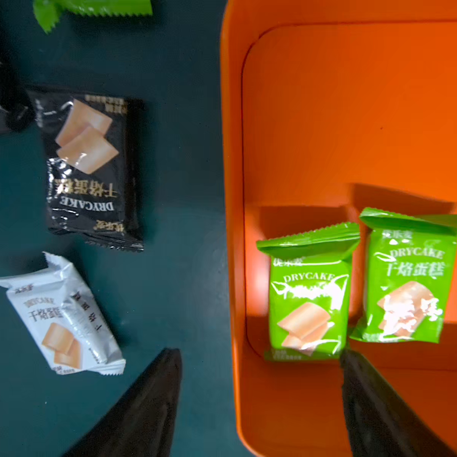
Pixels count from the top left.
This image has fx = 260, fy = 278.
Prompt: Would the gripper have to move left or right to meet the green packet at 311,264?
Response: right

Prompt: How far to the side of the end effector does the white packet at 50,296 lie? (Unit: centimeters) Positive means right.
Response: -12.4

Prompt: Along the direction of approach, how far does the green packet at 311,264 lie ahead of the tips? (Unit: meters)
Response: 0.046

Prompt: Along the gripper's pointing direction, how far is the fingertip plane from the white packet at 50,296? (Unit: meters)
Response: 0.054

